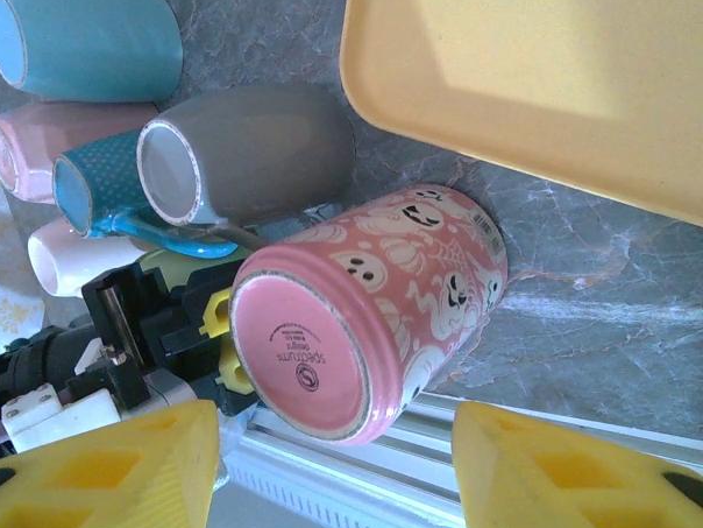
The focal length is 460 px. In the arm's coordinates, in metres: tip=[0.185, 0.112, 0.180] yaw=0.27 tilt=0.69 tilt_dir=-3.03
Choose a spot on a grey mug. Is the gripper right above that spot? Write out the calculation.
Grey mug: pixel (249, 155)
Going straight down, the gripper lands at: (559, 231)
Gap right in the image ≈ -0.129 m
Gap up in the image ≈ 0.032 m
Image right, in the arm's axes = (cos(yaw), sin(yaw)) = (cos(0.27), sin(0.27)) = (0.964, 0.267)
Image up, in the arm's axes = (-sin(yaw), cos(yaw)) = (-0.267, 0.964)
Move = gap right · image right + gap up · image up = -0.129 · (0.964, 0.267) + 0.032 · (-0.267, 0.964) = (-0.133, -0.004) m
Goal = tip + move = (0.185, 0.112) + (-0.133, -0.004) = (0.052, 0.108) m
Distance to move = √((-0.133)² + (-0.004)²) = 0.133 m
Lined up (within 0.02 m)? 0.133 ≥ 0.02, so no
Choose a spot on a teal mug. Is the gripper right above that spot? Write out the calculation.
Teal mug: pixel (86, 39)
Going straight down, the gripper lands at: (559, 231)
Gap right in the image ≈ -0.281 m
Gap up in the image ≈ 0.093 m
Image right, in the arm's axes = (cos(yaw), sin(yaw)) = (cos(0.27), sin(0.27)) = (0.964, 0.267)
Image up, in the arm's axes = (-sin(yaw), cos(yaw)) = (-0.267, 0.964)
Move = gap right · image right + gap up · image up = -0.281 · (0.964, 0.267) + 0.093 · (-0.267, 0.964) = (-0.296, 0.015) m
Goal = tip + move = (0.185, 0.112) + (-0.296, 0.015) = (-0.111, 0.127) m
Distance to move = √((-0.296)² + 0.015²) = 0.296 m
Lined up (within 0.02 m)? 0.296 ≥ 0.02, so no
